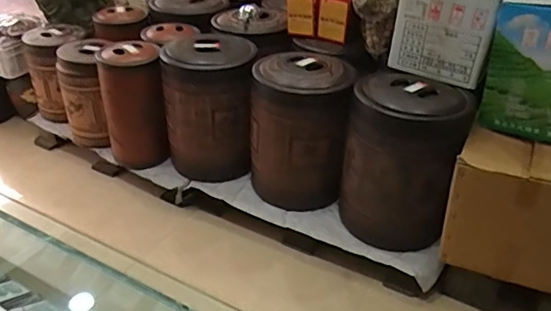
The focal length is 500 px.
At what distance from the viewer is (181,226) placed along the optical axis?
84.78 inches

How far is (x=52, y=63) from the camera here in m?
2.256

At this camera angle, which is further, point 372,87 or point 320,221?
point 320,221

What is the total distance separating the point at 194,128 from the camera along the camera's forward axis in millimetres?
2003

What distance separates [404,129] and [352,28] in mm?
642

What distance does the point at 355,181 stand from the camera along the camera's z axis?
1802 mm

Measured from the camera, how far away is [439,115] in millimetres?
1555

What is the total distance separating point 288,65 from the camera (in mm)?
1842

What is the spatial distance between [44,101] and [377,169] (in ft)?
5.735

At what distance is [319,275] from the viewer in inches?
73.75

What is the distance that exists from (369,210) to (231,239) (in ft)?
2.008

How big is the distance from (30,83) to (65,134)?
0.481 metres

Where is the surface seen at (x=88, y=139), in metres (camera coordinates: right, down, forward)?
(-0.863, -0.072, 2.317)

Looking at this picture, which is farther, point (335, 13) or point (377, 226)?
point (335, 13)

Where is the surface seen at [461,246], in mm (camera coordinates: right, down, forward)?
(593, 289, 1599)

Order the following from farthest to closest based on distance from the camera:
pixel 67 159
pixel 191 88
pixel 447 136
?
pixel 67 159 → pixel 191 88 → pixel 447 136

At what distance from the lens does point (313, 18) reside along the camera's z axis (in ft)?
6.724

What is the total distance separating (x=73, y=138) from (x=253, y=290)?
1.139 metres

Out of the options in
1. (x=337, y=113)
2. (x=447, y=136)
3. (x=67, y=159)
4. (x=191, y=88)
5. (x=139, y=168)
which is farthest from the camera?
(x=67, y=159)

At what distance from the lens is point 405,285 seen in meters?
1.795

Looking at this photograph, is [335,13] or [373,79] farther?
[335,13]

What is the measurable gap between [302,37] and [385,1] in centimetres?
42.7

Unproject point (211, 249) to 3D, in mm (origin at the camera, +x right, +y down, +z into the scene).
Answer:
(-263, 386, 2072)
